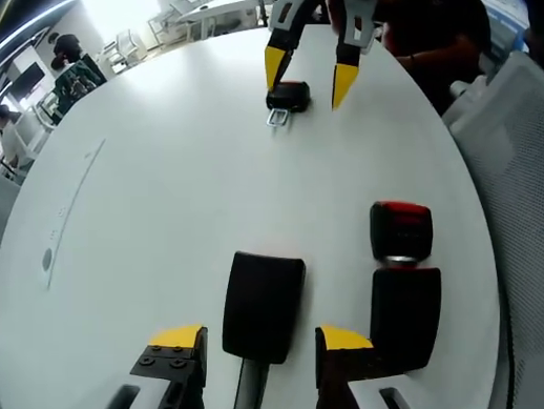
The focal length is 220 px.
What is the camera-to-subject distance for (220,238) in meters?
0.191

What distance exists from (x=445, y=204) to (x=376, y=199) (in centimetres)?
8.1

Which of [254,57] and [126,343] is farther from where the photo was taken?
[254,57]

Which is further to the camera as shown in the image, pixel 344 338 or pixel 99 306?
pixel 99 306

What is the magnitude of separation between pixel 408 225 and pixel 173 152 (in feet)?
0.861

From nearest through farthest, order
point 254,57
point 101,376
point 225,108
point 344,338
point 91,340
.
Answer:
point 344,338 → point 101,376 → point 91,340 → point 225,108 → point 254,57

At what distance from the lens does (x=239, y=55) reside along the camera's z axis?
38.1 centimetres

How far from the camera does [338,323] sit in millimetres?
143

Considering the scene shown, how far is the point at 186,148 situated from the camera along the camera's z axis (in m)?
0.255

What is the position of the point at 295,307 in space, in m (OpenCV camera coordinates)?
(0.016, 0.067, 0.134)

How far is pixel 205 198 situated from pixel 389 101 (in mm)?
269

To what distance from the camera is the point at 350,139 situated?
0.226 metres

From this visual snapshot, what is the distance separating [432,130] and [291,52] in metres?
0.196

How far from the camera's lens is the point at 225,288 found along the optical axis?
16.8 cm

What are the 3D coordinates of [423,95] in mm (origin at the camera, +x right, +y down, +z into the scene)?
(239, -175, 259)

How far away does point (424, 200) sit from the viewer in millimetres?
180

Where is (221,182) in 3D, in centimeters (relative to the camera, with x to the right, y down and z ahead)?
(-5.1, -2.3, 22.0)

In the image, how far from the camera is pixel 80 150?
13.05 inches

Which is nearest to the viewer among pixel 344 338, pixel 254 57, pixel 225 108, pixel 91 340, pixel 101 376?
pixel 344 338

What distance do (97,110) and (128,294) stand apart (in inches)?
20.74

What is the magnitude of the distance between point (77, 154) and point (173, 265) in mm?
393

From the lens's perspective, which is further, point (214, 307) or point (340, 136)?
point (340, 136)

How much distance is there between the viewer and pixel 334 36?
39.4 centimetres
